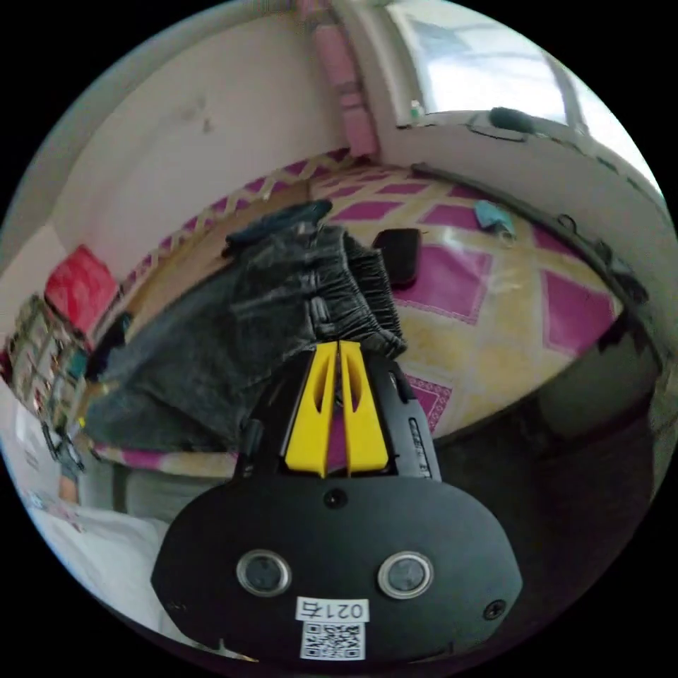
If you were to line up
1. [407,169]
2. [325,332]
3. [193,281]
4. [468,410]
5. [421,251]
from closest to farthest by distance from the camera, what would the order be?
[468,410], [325,332], [421,251], [193,281], [407,169]

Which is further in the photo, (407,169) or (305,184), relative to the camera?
(305,184)

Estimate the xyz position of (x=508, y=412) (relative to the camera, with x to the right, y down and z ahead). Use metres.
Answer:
(0.201, 0.082, 0.183)

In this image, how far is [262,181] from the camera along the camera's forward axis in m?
1.629

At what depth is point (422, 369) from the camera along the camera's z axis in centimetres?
24.8

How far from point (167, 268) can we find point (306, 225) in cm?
153.3

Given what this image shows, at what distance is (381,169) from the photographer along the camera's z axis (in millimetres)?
1154

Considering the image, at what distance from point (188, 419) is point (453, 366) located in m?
0.416

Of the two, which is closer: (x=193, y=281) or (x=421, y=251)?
(x=421, y=251)

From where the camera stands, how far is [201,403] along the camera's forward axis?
0.901 ft

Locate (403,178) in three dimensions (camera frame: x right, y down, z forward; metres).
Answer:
(0.345, -0.921, 0.857)

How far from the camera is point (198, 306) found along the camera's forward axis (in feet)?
1.675

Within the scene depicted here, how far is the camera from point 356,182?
97.9 centimetres

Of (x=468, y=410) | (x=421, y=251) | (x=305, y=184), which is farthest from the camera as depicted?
(x=305, y=184)

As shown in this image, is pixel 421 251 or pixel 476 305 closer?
pixel 476 305

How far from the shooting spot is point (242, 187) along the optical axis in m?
1.622

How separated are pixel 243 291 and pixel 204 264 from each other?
1.944 ft

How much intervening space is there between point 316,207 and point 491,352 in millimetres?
718

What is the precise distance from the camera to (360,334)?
0.862 feet

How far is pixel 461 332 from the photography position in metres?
0.261

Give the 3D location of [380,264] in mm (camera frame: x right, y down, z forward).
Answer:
(65, -134, 318)

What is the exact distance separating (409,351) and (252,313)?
26.2 cm

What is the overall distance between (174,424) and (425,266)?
56.5 centimetres
